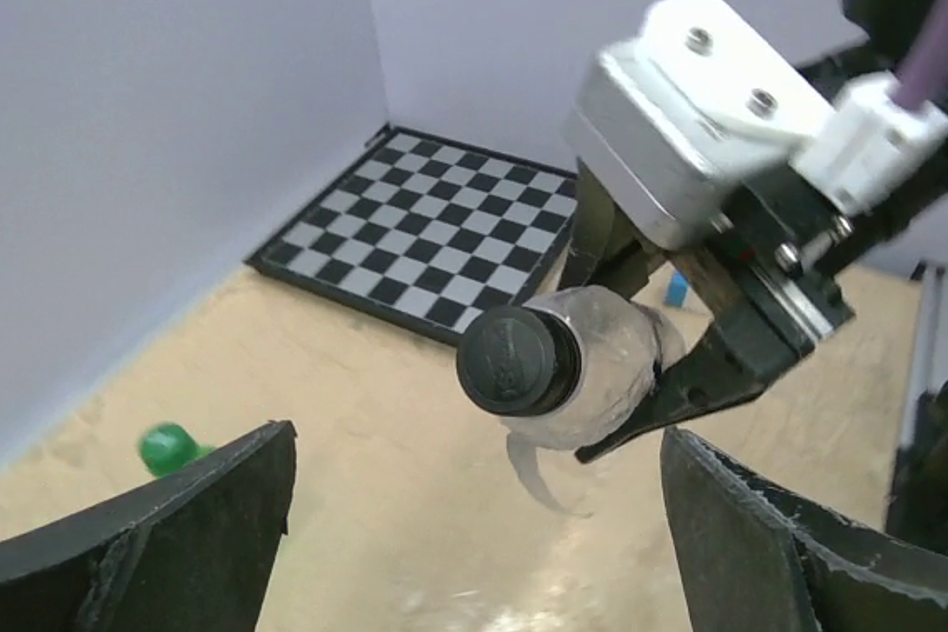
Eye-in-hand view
Question: What is the Euclidean distance from the gripper fingertips to the black cap at (518, 352)?
Answer: Roughly 3.1 centimetres

Question: how far is the green bottle at (165, 447) in front of gripper along the direction its pointing
Answer: Roughly 13.7 centimetres

Question: so is the green bottle at (165, 447) left of the tool tip or what
Reply YES or NO.
Answer: YES

